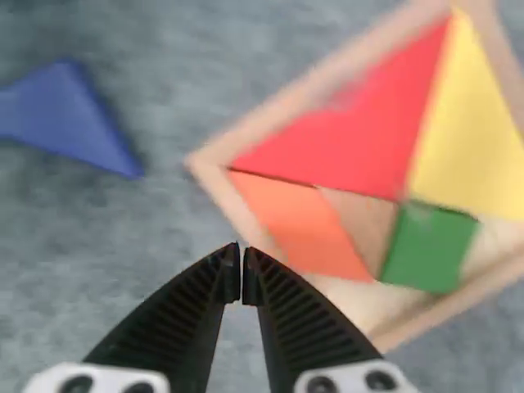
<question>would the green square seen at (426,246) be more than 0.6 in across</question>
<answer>Yes.</answer>
